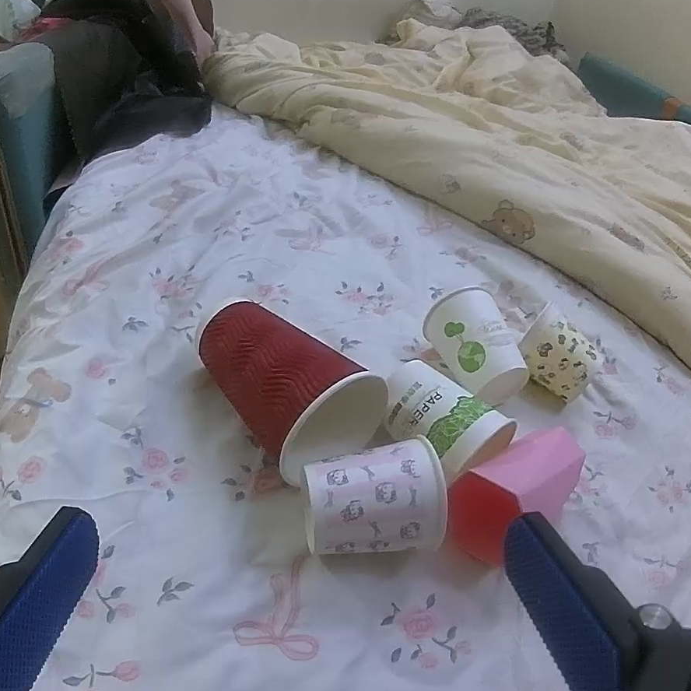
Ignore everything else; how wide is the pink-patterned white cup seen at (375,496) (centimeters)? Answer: 7 cm
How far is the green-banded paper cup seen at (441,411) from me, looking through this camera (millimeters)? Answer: 289 mm
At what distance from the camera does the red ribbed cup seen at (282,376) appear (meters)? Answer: 0.28 m
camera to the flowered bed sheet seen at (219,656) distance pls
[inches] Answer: 9 in
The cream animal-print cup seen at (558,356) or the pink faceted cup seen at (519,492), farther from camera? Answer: the cream animal-print cup
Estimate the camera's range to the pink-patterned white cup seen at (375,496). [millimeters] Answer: 241 mm
